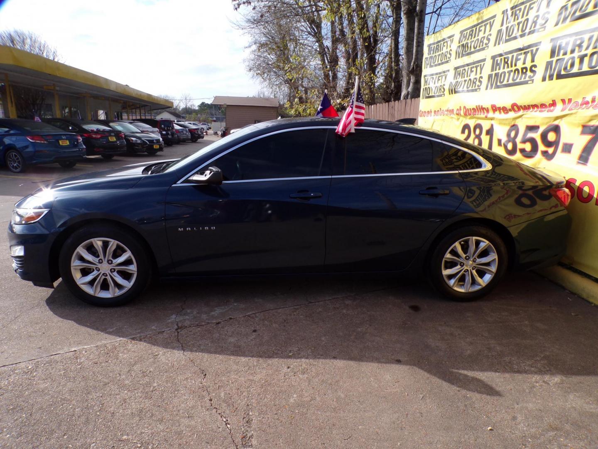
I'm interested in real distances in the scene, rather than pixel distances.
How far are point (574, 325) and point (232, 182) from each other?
3118mm

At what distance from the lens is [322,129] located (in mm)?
3867

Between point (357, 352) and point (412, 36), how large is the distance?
8.79m

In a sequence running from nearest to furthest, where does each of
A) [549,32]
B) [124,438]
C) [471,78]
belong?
[124,438] < [549,32] < [471,78]

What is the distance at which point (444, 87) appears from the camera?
702 centimetres

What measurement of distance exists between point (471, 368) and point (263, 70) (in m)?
26.2

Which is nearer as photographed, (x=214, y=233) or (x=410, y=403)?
(x=410, y=403)

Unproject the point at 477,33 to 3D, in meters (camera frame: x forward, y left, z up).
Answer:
(6.08, -2.50, 2.68)

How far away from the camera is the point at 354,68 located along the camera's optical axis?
1213 centimetres

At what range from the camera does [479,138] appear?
6027mm

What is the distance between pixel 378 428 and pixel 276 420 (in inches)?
22.7

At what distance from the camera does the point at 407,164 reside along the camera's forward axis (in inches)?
152

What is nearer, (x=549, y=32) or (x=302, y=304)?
(x=302, y=304)

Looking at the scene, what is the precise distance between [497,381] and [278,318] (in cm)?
169

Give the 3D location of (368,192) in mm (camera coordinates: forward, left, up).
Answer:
(3758, -606, 279)

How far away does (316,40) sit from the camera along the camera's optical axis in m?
16.7

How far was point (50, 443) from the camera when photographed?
7.41 ft

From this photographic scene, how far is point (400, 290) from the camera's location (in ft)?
14.0

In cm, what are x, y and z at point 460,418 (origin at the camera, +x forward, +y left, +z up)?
(252, -94, -112)

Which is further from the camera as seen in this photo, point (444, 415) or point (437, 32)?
point (437, 32)

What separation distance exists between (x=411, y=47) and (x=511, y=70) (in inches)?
198

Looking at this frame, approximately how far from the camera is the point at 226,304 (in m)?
3.89

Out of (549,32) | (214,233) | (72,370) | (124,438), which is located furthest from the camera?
(549,32)
